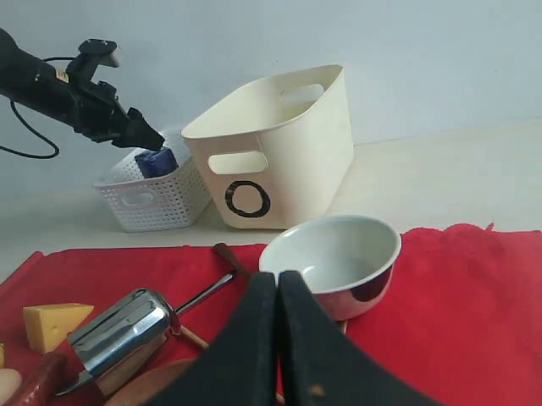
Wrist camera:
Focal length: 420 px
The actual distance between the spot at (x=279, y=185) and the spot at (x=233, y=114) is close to 19.7 cm.
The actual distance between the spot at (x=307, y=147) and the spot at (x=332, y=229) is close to 12.0 cm.
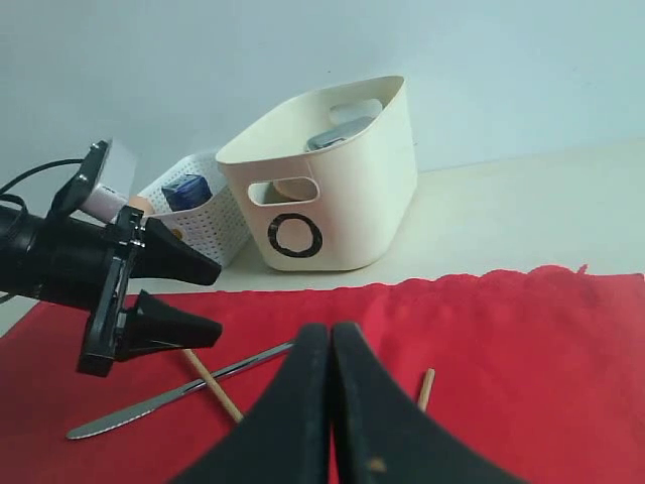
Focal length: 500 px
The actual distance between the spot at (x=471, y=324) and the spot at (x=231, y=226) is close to 35.3 cm.
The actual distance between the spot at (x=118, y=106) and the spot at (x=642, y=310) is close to 76.6 cm.
